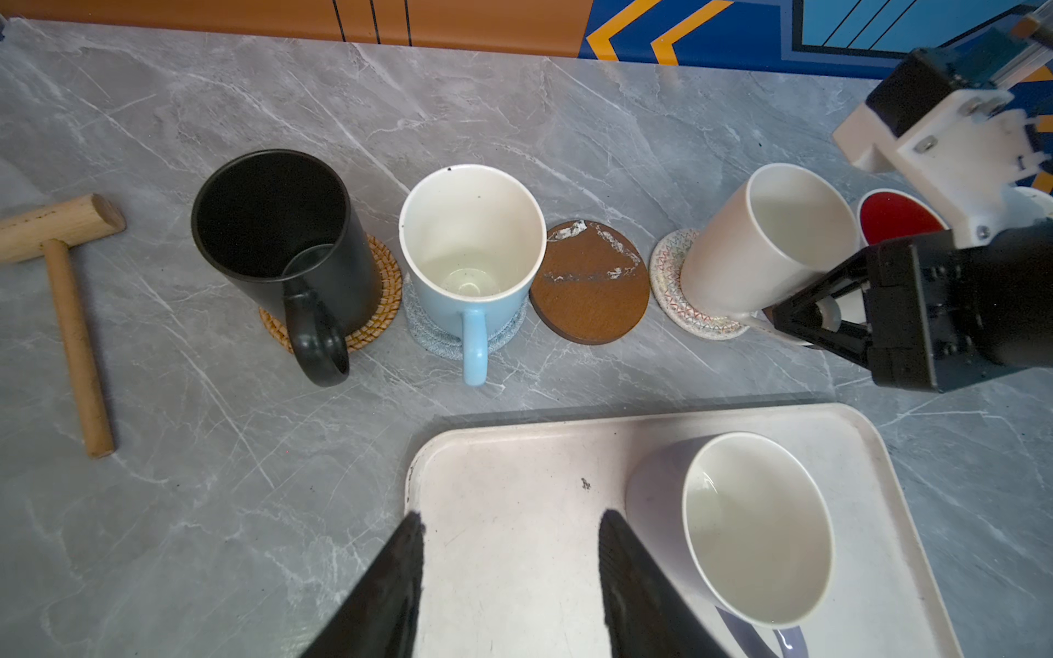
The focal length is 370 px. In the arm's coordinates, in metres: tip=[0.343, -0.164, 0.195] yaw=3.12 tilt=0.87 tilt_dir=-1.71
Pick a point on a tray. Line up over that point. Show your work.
Tray: at (510, 492)
Going straight down, the gripper lands at: (472, 505)
Offset right in the image ≈ 0.027 m
Offset up in the image ≈ 0.008 m
Image right, in the arm's axes = (cos(yaw), sin(yaw)) = (cos(3.12), sin(3.12)) = (-1.000, 0.022)
Image up, in the arm's axes = (-sin(yaw), cos(yaw)) = (-0.022, -1.000)
Move = offset right × image right + offset up × image up = 0.027 × (-1.000, 0.022) + 0.008 × (-0.022, -1.000) = (-0.027, -0.007) m
New position = tip + move = (0.343, -0.164) + (-0.027, -0.007) = (0.316, -0.171) m
Length of the move = √((-0.027)² + (-0.007)²) = 0.028 m
Lined up already (within 0.02 m)? 0.028 ≥ 0.02, so no
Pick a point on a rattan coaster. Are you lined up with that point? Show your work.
Rattan coaster: at (367, 334)
Going straight down, the gripper lands at: (472, 505)
Offset right in the image ≈ -0.085 m
Offset up in the image ≈ 0.113 m
Image right, in the arm's axes = (cos(yaw), sin(yaw)) = (cos(3.12), sin(3.12)) = (-1.000, 0.022)
Image up, in the arm's axes = (-sin(yaw), cos(yaw)) = (-0.022, -1.000)
Move = offset right × image right + offset up × image up = -0.085 × (-1.000, 0.022) + 0.113 × (-0.022, -1.000) = (0.083, -0.115) m
New position = tip + move = (0.343, -0.164) + (0.083, -0.115) = (0.426, -0.279) m
Length of the move = √(0.083² + (-0.115)²) = 0.142 m
Lined up (within 0.02 m)? 0.142 ≥ 0.02, so no
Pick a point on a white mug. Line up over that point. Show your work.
White mug: at (754, 229)
Going straight down, the gripper lands at: (472, 505)
Offset right in the image ≈ 0.167 m
Offset up in the image ≈ 0.152 m
Image right, in the arm's axes = (cos(yaw), sin(yaw)) = (cos(3.12), sin(3.12)) = (-1.000, 0.022)
Image up, in the arm's axes = (-sin(yaw), cos(yaw)) = (-0.022, -1.000)
Move = offset right × image right + offset up × image up = 0.167 × (-1.000, 0.022) + 0.152 × (-0.022, -1.000) = (-0.170, -0.148) m
New position = tip + move = (0.343, -0.164) + (-0.170, -0.148) = (0.173, -0.312) m
Length of the move = √((-0.170)² + (-0.148)²) = 0.225 m
Lined up already (within 0.02 m)? 0.225 ≥ 0.02, so no
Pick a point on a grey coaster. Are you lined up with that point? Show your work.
Grey coaster: at (433, 339)
Going straight down, the gripper lands at: (472, 505)
Offset right in the image ≈ -0.034 m
Offset up in the image ≈ 0.111 m
Image right, in the arm's axes = (cos(yaw), sin(yaw)) = (cos(3.12), sin(3.12)) = (-1.000, 0.022)
Image up, in the arm's axes = (-sin(yaw), cos(yaw)) = (-0.022, -1.000)
Move = offset right × image right + offset up × image up = -0.034 × (-1.000, 0.022) + 0.111 × (-0.022, -1.000) = (0.032, -0.112) m
New position = tip + move = (0.343, -0.164) + (0.032, -0.112) = (0.375, -0.276) m
Length of the move = √(0.032² + (-0.112)²) = 0.116 m
Lined up (within 0.02 m)? 0.116 ≥ 0.02, so no
